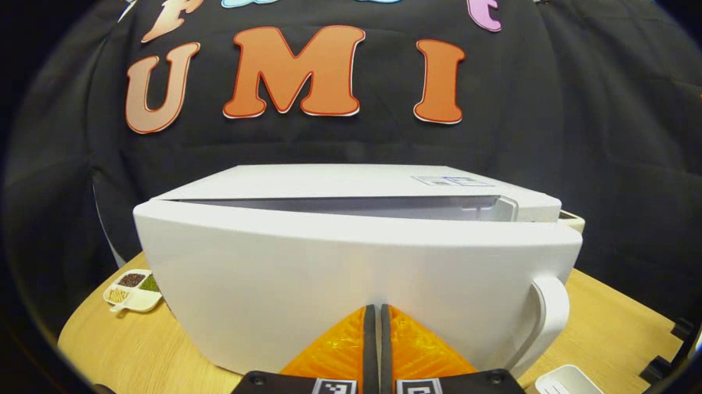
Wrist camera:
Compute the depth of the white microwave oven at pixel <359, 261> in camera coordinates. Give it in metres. 0.128 m
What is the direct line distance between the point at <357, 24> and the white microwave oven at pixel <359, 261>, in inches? 28.9 in
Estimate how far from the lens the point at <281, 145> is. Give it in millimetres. 628 mm
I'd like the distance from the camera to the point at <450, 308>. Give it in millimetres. 132 mm
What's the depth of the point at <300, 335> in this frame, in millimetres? 156 mm
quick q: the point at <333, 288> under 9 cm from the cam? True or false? False
